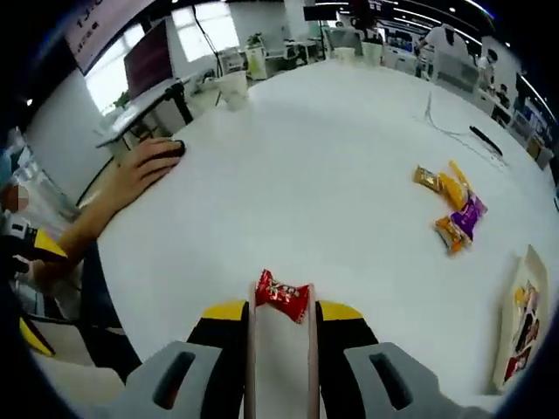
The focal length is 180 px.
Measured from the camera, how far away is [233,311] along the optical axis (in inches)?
3.39

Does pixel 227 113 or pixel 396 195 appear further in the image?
pixel 227 113

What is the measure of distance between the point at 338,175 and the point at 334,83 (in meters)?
0.38

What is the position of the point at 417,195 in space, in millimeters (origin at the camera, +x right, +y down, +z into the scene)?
(158, -24, 172)

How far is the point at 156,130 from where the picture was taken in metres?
2.10

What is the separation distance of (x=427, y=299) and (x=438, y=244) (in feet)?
0.19

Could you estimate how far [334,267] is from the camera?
5.82 inches

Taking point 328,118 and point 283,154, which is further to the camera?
point 328,118

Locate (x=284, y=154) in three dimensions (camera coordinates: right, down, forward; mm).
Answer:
(3, -83, 240)

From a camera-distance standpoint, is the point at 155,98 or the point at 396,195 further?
the point at 155,98

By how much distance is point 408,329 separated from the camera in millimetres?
104

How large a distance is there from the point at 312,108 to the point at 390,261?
0.30 meters

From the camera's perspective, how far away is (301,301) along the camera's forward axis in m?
0.13

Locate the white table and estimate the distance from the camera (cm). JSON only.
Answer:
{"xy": [288, 183], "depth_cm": 20.8}

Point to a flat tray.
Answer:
(521, 319)

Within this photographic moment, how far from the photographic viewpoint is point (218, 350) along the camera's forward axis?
5.2 cm

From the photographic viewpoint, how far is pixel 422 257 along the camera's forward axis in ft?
0.44

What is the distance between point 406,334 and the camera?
10.2cm

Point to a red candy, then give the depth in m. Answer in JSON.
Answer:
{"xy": [282, 295], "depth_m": 0.132}

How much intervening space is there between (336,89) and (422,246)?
16.23 inches
